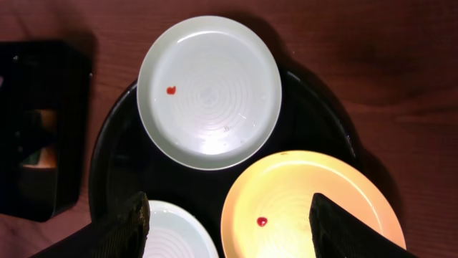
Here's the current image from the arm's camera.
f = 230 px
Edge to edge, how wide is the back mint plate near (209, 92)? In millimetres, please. Around 184 millimeters across.
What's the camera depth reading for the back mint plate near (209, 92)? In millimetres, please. The camera is 301 millimeters from the back mint plate near (209, 92).
